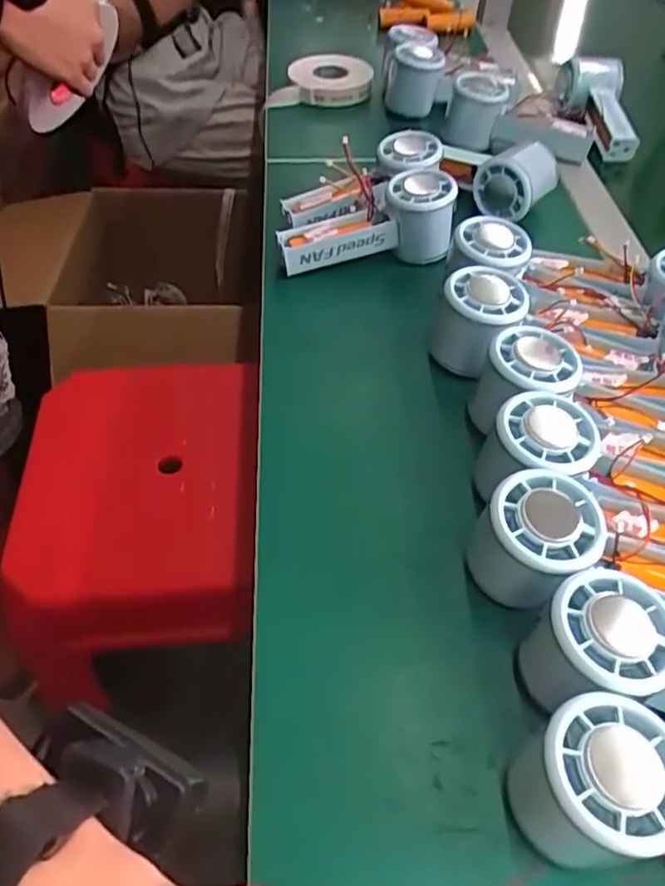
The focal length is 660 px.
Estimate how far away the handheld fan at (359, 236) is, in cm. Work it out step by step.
Opposite edges: (275, 234), (453, 218)
Actual size: about 14.8 cm
Size in pixels = sqrt((453 - 275)^2 + (234 - 218)^2) = 179 px
Distance from the camera = focal length * actual size / size in pixels = 660 * 14.8 / 179 = 54.6 cm
